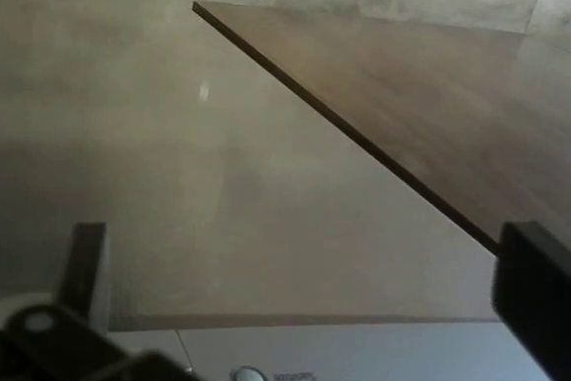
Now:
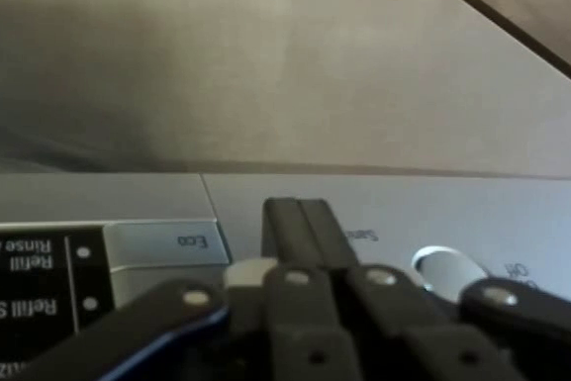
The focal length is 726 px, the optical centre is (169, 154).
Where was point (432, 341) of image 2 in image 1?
on the gripper
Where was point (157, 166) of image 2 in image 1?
[136, 320]
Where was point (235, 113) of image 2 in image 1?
[194, 269]
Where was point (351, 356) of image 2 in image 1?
on the gripper
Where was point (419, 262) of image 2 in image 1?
out of view
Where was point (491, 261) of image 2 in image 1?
out of view
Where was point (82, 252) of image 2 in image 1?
out of view
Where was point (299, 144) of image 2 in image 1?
[248, 296]
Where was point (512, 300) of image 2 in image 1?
on the gripper
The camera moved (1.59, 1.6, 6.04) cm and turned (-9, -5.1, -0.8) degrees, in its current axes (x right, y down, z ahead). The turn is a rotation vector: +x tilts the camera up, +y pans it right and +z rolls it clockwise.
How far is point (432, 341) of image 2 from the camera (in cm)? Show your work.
Same point in image 1: it moves with the camera, so can't triangulate
Depth: about 10.1 cm
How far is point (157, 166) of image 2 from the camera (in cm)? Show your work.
Same point in image 1: (136, 320)
Lens distortion: small
Without the rotation = (136, 320) rotated by (9, 5.1, 0.8) degrees = (199, 203)
Shift in x = 199 - 157 = 42 px
Pixels from centre = 199 - 169 = 30 px
Depth = (focal length * move right - pixels from centre * move ahead) / shift = (726 * 1.59 - 30 * 6.04) / 42 = (1154.34 - 181.2) / 42 = 973.14 / 42 = 23.2 cm
